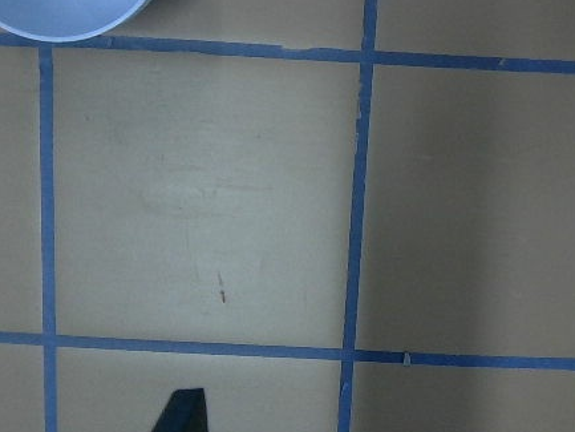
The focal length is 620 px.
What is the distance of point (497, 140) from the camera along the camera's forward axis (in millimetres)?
458

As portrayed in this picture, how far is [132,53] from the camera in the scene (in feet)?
1.527

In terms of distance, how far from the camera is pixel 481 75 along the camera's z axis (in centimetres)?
44.8

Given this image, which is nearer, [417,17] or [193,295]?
[417,17]

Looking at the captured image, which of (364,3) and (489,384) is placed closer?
(364,3)

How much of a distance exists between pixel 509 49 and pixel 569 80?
5.2 cm

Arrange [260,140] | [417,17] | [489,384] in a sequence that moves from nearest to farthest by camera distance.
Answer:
[417,17], [260,140], [489,384]

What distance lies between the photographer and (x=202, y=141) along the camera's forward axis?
476mm

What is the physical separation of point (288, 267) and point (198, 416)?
13.85 inches

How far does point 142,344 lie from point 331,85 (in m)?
0.258

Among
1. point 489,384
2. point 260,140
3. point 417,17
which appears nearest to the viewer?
point 417,17

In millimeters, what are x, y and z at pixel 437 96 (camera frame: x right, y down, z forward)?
(113, -90, 454)

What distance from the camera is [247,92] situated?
0.465m

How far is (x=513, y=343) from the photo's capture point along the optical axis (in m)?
0.494

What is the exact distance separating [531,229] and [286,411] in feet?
0.817

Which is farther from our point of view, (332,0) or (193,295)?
(193,295)

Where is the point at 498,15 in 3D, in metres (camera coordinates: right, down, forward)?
(0.156, -0.149, 0.438)

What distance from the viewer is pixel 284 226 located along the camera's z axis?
48.7 centimetres

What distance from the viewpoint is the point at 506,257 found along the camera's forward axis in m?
0.478

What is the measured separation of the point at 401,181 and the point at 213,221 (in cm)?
15.1

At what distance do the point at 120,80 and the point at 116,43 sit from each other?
0.027 m

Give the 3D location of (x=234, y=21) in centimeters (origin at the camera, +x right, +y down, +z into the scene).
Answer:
(-3.9, -14.4, 45.4)

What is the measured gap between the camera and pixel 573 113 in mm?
449
